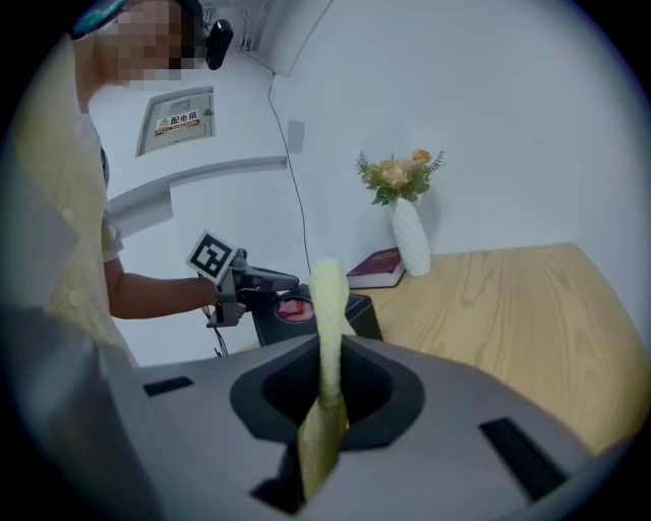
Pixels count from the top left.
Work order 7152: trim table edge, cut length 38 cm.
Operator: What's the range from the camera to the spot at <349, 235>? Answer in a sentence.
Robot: From the viewpoint of this photo, the spot at <349, 235> is 74.6 centimeters away.
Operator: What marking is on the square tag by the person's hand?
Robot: It has a black-and-white blocky pattern like a fiducial marker.
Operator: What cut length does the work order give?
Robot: 38 cm
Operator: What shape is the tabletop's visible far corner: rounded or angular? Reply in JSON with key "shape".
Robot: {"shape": "angular"}
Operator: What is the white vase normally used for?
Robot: Holding flowers
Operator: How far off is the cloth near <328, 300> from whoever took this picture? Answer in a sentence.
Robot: The distance from the camera to the cloth near <328, 300> comes out to 10.3 centimeters.
